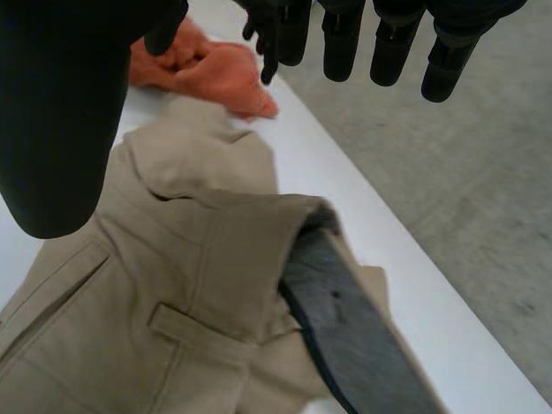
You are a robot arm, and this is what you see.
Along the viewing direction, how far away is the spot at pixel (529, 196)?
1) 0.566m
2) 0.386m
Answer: 1
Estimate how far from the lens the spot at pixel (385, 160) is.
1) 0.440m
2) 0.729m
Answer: 2
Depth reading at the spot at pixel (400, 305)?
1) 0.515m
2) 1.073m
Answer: 1
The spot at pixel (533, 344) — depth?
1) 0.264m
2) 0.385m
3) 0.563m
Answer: 3
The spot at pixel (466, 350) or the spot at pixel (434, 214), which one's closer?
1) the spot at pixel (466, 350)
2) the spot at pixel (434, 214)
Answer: 1
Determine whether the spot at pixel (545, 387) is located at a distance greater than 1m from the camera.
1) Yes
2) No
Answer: 2
